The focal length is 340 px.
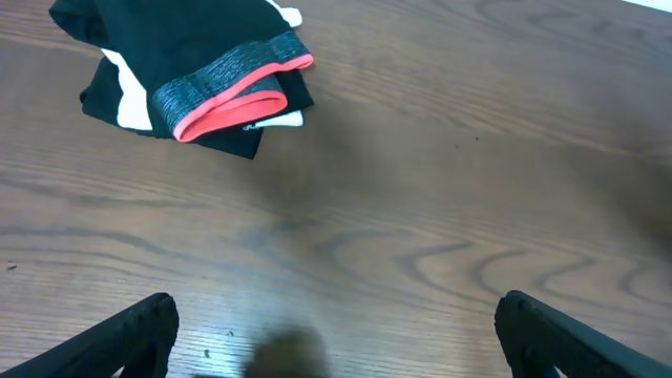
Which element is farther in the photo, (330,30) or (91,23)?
(330,30)

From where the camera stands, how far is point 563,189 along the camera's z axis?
1.721ft

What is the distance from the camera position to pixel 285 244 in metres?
0.435

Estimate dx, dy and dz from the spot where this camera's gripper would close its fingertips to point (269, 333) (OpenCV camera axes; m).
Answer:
(-0.082, 0.137, 0.309)

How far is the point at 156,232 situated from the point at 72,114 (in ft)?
0.634

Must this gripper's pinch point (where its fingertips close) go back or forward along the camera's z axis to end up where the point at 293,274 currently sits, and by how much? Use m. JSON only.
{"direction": "forward", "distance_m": 0.331}

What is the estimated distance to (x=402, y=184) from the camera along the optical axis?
19.04 inches

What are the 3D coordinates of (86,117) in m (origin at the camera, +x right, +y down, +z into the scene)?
(-0.327, -0.094, 0.437)

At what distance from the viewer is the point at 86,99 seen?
430mm

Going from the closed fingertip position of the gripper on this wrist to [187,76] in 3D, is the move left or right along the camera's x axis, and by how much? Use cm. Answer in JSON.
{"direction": "left", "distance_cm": 15.8}

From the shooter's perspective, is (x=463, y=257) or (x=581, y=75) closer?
(x=463, y=257)

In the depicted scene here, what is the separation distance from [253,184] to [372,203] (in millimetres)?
161

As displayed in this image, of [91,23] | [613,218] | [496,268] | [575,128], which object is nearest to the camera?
[91,23]

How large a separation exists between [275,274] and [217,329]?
0.089 meters

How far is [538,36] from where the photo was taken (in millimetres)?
604

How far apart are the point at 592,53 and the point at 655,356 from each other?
0.503m

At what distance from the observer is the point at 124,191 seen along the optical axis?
42.0cm

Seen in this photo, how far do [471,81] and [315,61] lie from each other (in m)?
0.255

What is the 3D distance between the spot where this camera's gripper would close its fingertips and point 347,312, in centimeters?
35.0

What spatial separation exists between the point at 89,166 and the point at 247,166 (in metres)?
0.192

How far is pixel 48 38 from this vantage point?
0.458 meters

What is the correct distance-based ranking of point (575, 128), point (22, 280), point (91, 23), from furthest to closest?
1. point (575, 128)
2. point (22, 280)
3. point (91, 23)

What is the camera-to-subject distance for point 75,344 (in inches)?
2.51

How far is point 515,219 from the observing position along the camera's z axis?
49.7 centimetres

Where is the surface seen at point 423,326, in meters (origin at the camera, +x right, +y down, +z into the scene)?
(0.109, 0.174, 0.434)

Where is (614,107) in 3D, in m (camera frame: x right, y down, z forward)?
(0.481, -0.143, 0.587)

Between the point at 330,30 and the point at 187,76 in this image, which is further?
the point at 330,30
